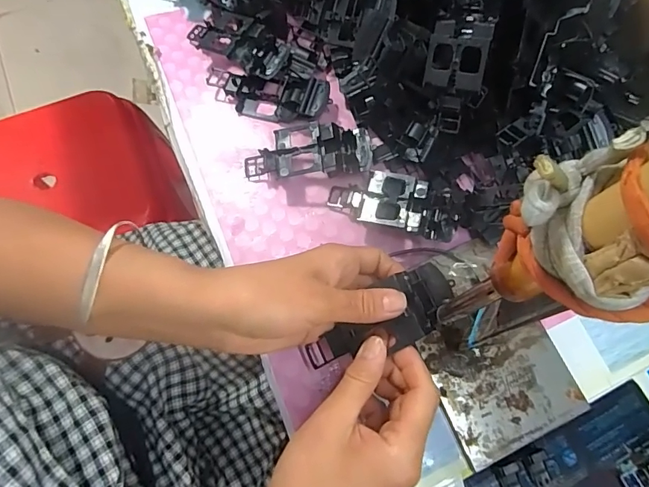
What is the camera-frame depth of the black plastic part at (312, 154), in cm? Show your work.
Edge pixels: (244, 160), (373, 154)
Real span across the line of sight: about 11.1 cm
Span in the image = sqrt((373 - 244)^2 + (160 - 154)^2) = 129 px
Focal length: about 450 px
Depth = focal length * real span / span in the image = 450 * 11.1 / 129 = 38.7 cm
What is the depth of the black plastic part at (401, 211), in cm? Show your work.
Edge pixels: (331, 188), (458, 221)
Real span across the line of sight: about 10.9 cm
Span in the image = sqrt((458 - 331)^2 + (221 - 188)^2) = 131 px
Depth = focal length * real span / span in the image = 450 * 10.9 / 131 = 37.4 cm
